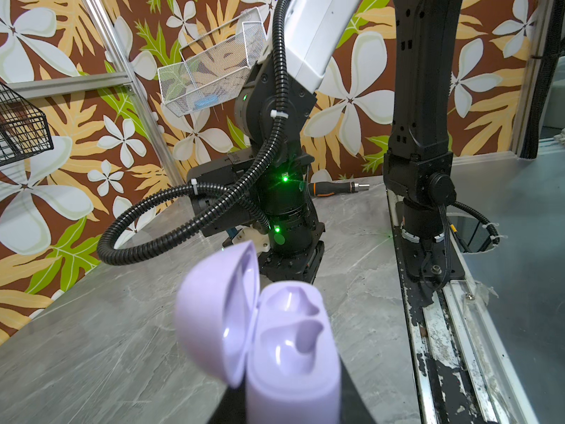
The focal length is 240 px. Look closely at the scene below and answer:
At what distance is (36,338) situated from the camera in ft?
1.483

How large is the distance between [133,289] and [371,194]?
558 mm

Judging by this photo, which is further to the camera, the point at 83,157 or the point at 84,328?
the point at 83,157

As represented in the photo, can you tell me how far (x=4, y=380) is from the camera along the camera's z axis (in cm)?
38.9

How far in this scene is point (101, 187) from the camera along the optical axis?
67.9cm

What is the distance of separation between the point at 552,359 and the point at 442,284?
108 mm

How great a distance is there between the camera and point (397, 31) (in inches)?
10.45

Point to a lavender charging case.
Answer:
(292, 349)

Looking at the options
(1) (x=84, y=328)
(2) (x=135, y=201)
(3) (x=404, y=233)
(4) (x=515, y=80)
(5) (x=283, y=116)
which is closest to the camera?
(5) (x=283, y=116)

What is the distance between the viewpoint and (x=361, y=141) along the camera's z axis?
2.129ft

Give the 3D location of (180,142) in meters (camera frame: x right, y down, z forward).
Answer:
(-0.358, -0.229, 0.844)

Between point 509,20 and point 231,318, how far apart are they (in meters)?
0.702

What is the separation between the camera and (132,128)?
777 millimetres

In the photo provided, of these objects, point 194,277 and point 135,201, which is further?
point 135,201

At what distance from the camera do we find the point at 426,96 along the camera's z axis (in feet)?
0.873

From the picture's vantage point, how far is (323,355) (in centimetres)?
6.0

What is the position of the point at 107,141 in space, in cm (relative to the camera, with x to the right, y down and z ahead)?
(-50.7, -19.1, 70.3)

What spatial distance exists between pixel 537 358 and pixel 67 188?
895 millimetres
